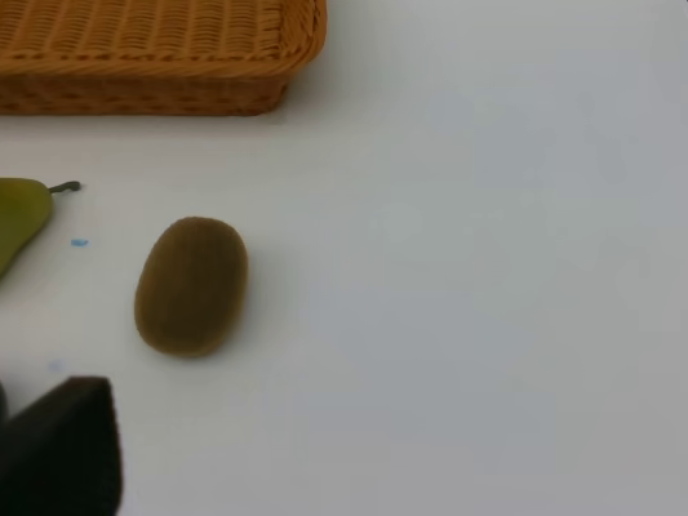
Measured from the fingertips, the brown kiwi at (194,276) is 12.5 inches away.
